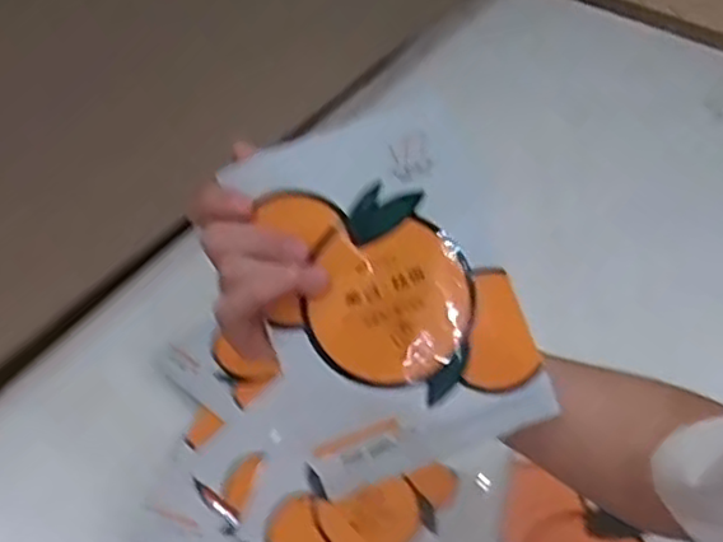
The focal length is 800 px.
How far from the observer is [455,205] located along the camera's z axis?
1660 mm

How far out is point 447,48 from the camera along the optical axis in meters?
1.464

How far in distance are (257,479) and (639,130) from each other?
976mm

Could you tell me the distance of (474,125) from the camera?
5.004ft

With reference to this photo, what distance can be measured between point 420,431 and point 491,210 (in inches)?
50.35

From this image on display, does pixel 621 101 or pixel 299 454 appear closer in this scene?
pixel 299 454

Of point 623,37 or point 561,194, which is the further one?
point 561,194

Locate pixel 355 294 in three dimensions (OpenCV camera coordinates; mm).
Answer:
(-3, 12, 410)

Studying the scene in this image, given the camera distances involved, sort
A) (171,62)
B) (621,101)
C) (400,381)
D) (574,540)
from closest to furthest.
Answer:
(400,381)
(574,540)
(171,62)
(621,101)

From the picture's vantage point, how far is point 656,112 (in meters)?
1.308

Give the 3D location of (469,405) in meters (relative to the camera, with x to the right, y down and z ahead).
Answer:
(0.055, 0.068, 0.412)

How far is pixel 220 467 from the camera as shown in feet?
2.182

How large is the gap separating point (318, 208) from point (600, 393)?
188mm

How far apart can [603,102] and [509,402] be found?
1056 mm

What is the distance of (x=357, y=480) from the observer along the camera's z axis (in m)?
0.404

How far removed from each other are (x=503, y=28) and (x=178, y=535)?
1.055m

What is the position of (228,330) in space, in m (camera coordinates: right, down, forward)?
(-0.067, 0.030, 0.400)

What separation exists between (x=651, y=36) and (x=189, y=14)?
690 millimetres

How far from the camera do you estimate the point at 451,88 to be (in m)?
1.513

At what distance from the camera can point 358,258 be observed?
413 millimetres

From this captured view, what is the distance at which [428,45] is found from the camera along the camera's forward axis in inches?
57.87

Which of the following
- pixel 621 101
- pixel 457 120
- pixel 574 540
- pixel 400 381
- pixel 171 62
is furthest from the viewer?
pixel 457 120
